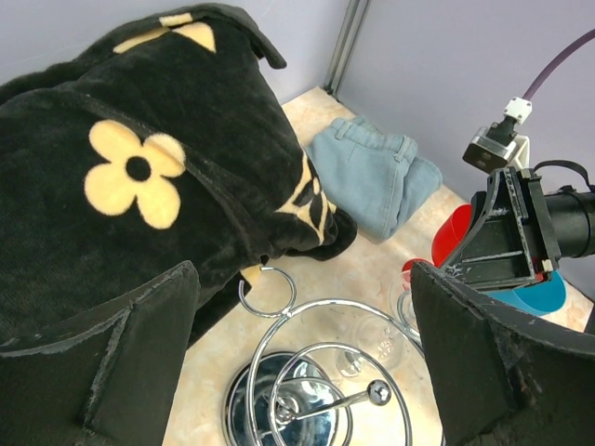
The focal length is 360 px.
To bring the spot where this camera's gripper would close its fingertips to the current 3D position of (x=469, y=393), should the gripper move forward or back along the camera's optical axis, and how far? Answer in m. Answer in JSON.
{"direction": "back", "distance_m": 0.054}

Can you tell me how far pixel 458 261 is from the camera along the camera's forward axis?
0.304 meters

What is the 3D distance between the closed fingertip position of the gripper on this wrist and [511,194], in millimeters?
233

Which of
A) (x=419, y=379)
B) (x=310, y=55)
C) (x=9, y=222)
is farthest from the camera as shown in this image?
(x=310, y=55)

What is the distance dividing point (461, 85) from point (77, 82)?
620 millimetres

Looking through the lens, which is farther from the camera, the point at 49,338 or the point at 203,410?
the point at 203,410

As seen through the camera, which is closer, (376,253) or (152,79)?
(152,79)

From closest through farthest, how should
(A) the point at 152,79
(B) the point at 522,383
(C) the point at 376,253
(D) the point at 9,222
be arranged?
(B) the point at 522,383, (D) the point at 9,222, (A) the point at 152,79, (C) the point at 376,253

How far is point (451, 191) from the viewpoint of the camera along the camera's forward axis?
737mm

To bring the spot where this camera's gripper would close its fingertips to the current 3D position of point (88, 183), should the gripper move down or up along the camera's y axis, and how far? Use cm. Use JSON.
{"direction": "up", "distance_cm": 5.4}

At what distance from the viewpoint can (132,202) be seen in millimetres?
331

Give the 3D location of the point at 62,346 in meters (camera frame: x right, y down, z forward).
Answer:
(-0.045, 0.023, 0.068)

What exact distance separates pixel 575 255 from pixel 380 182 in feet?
1.212

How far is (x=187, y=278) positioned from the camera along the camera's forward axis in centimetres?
13.4

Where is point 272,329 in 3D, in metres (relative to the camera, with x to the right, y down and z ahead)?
(-0.022, 0.080, 0.274)

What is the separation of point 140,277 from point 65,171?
4.46 inches

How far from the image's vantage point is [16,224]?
11.18 inches

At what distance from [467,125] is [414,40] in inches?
7.61

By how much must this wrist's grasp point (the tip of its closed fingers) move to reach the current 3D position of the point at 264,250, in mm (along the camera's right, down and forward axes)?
(-49, 15, 315)

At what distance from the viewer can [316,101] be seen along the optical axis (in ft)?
2.610

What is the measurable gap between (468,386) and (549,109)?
2.180 feet

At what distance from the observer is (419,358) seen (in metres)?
0.537

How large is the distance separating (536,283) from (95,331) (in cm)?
32.1

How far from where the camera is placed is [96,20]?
394 mm

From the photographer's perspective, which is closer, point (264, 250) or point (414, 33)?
point (264, 250)

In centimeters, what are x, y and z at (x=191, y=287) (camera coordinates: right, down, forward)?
(-4.2, 2.4, 13.8)

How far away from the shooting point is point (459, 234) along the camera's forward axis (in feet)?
1.518
